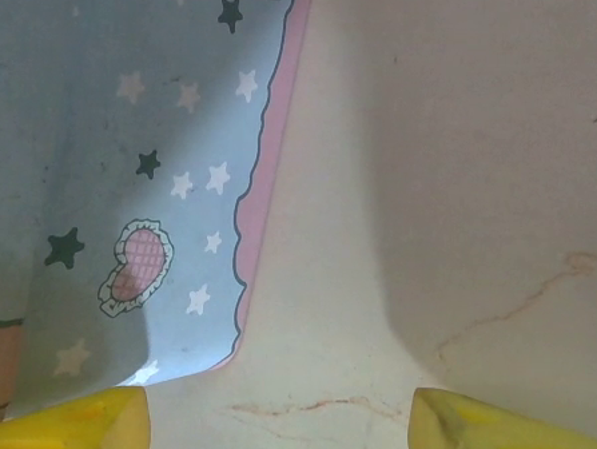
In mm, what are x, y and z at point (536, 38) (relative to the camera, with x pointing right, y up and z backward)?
(41, 33, -93)

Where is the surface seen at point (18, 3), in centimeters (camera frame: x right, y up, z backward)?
(-3.4, 2.7, -6.1)

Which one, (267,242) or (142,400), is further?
(267,242)

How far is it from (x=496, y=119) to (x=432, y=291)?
0.111 ft

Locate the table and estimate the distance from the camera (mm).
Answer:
(516, 173), 94 mm

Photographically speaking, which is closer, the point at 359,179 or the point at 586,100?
the point at 586,100

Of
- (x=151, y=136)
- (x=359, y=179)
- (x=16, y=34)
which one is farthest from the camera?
(x=359, y=179)

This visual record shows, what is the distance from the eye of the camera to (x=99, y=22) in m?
0.073

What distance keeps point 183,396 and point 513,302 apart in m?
0.084

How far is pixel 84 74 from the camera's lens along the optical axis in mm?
73

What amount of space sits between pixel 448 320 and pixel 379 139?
0.038 meters

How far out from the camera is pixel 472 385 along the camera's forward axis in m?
0.096

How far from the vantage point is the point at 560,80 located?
3.57 inches

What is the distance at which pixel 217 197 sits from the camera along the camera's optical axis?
0.345 ft

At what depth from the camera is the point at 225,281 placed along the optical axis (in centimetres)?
11.4

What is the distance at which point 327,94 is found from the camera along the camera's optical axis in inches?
4.51

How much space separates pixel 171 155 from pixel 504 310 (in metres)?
0.065

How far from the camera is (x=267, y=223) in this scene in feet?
0.399
